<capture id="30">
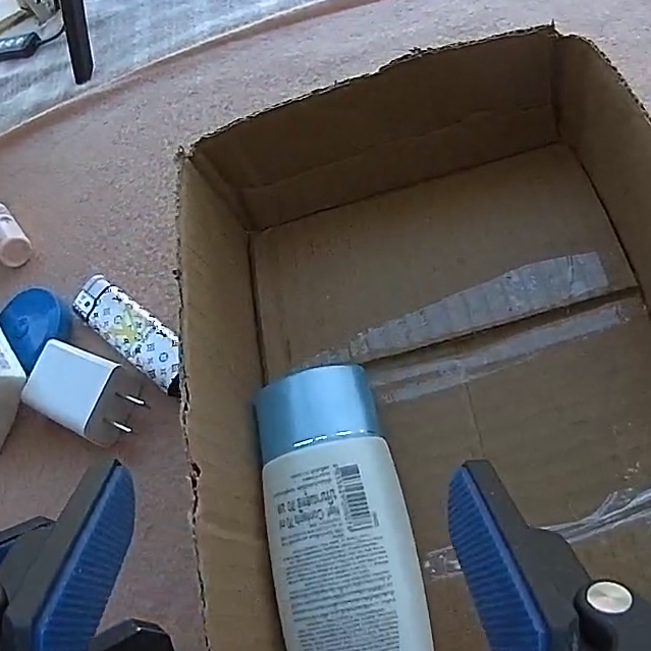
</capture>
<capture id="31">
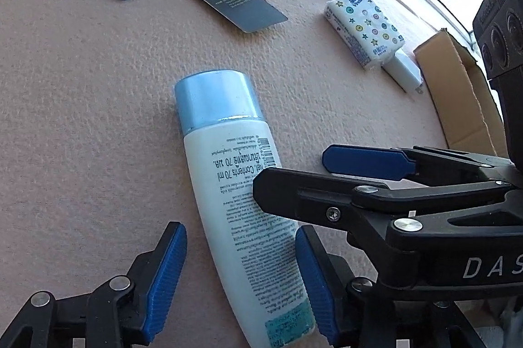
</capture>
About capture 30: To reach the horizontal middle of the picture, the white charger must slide right.
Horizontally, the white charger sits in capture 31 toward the right.
